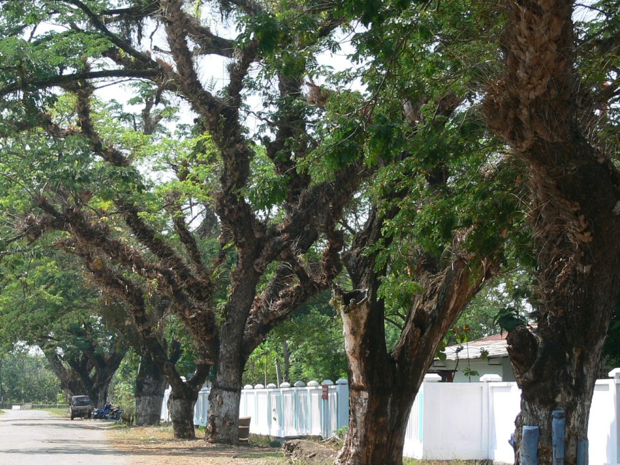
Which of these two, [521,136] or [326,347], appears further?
[326,347]

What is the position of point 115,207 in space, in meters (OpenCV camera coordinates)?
(-5.10, -0.66, 21.75)

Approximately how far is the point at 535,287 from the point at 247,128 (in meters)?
10.9

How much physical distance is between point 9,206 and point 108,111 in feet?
14.6

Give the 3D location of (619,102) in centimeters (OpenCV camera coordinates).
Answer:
(428, -180, 1169)

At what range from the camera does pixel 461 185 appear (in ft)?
35.4

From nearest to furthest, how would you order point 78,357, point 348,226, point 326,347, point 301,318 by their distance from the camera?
1. point 348,226
2. point 301,318
3. point 326,347
4. point 78,357

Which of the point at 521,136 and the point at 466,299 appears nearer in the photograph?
the point at 521,136

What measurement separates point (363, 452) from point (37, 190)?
10.8m

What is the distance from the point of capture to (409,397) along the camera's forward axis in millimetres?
13611

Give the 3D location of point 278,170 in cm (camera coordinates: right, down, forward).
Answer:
(-72, -139, 1883)

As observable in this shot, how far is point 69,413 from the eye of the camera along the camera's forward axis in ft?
203

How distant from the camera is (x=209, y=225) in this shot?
96.7 ft

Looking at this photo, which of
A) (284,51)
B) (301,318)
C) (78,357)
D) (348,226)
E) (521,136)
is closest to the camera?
(521,136)

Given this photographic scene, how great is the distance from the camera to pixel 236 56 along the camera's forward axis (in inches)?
751

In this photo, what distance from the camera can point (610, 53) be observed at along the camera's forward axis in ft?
31.0

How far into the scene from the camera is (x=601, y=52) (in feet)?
31.2

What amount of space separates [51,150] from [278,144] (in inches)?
205

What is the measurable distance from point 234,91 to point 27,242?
7036mm

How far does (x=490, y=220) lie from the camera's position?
1004 cm

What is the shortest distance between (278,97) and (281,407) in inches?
473

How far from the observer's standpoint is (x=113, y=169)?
19.2 meters

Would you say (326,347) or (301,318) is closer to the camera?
(301,318)
